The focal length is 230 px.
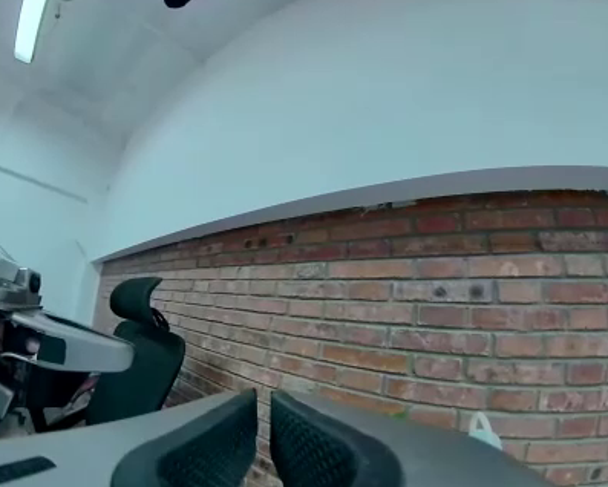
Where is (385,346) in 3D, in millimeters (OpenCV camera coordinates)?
(221, 265, 570)

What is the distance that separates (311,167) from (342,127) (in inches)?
6.44

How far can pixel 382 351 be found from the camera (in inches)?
22.37

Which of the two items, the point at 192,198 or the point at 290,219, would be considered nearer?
the point at 290,219

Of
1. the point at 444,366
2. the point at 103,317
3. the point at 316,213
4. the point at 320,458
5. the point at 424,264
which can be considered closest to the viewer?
the point at 320,458

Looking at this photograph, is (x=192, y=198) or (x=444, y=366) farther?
(x=192, y=198)

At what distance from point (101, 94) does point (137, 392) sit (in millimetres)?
2968

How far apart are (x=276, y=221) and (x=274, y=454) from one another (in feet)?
2.820

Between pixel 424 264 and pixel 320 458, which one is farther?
pixel 424 264

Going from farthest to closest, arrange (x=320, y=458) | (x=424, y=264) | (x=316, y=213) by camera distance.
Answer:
1. (x=316, y=213)
2. (x=424, y=264)
3. (x=320, y=458)

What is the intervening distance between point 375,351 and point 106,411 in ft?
3.404

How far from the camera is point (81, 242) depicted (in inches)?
76.06

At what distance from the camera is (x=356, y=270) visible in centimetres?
68.8

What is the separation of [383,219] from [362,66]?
0.582 meters

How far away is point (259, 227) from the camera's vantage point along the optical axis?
0.953 meters

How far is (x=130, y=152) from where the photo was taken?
7.006 ft

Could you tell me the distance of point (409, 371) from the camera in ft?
1.701

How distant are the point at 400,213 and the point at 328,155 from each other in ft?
0.896

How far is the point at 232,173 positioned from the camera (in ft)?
2.999

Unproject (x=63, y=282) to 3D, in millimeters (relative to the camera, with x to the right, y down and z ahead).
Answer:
(-2601, 355, 1681)

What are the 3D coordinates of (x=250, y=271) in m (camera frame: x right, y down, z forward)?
(-0.212, 0.112, 0.896)

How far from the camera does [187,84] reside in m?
1.756

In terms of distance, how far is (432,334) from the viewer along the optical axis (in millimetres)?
529
